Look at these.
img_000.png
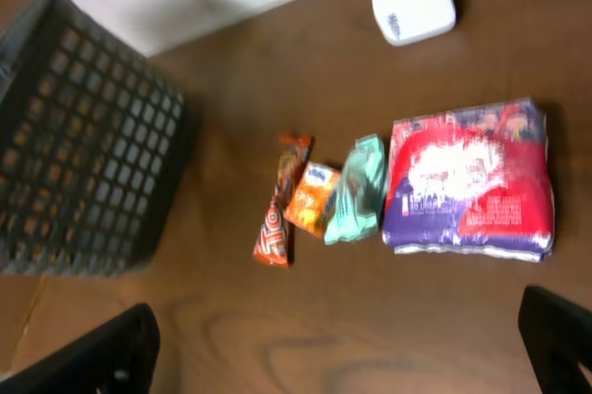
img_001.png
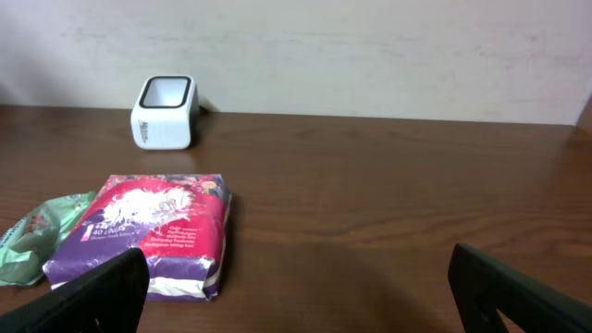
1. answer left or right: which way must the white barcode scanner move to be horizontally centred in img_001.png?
right
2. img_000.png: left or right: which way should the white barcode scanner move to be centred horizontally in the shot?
left
